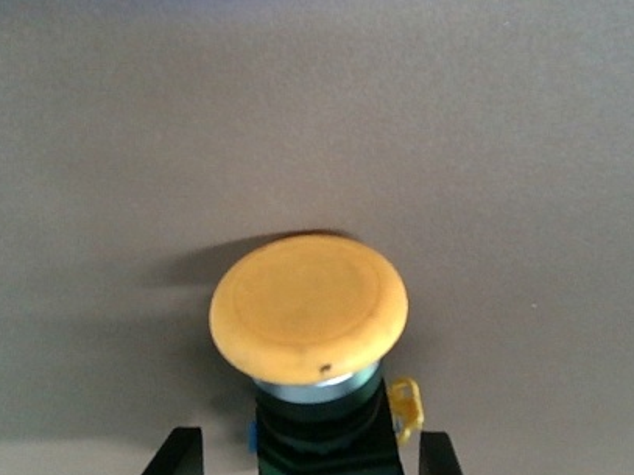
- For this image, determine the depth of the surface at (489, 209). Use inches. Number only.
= 5.1
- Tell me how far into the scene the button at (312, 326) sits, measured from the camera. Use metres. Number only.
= 0.108
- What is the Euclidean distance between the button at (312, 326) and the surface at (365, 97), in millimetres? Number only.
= 44
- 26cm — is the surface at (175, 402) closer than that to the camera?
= Yes
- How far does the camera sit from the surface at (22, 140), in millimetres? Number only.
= 115
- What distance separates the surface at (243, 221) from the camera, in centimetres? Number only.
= 12.8
